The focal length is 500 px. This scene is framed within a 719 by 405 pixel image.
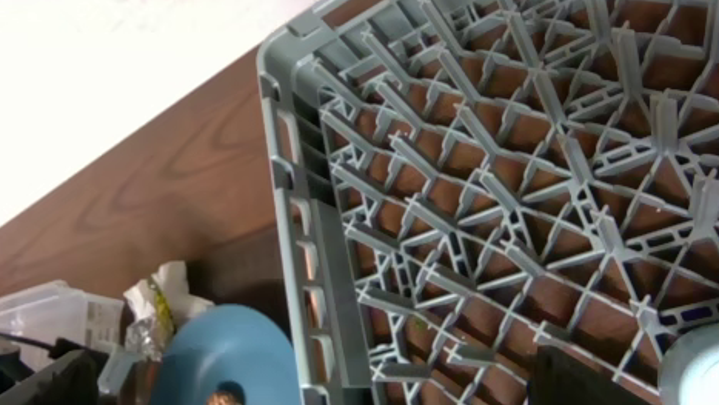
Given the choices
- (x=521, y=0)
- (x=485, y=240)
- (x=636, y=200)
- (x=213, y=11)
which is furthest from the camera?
(x=213, y=11)

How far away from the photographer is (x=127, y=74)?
0.626m

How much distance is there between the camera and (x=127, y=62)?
609mm

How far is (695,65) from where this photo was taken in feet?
1.205

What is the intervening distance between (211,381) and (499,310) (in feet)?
0.992

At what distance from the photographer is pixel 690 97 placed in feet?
1.156

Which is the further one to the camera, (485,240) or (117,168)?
(117,168)

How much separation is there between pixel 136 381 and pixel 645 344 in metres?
0.515

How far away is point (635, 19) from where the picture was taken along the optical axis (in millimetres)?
397

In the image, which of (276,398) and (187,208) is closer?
(276,398)

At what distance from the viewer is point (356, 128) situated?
0.481m

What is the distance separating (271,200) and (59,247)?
42.5 cm

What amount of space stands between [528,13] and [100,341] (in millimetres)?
562

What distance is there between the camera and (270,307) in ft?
1.638

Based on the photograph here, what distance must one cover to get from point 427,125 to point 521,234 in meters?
0.130

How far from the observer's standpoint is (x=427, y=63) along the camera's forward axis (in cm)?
48.0

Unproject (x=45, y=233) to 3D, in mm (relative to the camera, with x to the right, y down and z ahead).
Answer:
(-515, 50, 775)

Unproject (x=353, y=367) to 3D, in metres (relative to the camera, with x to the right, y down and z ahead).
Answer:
(-0.006, 0.131, 0.396)

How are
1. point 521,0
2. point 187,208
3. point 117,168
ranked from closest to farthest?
point 521,0
point 187,208
point 117,168

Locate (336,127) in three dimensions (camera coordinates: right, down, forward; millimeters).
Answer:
(-23, -73, 484)

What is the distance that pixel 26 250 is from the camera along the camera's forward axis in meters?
0.791

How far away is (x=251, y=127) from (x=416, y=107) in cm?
22.1

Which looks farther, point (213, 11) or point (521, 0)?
point (213, 11)
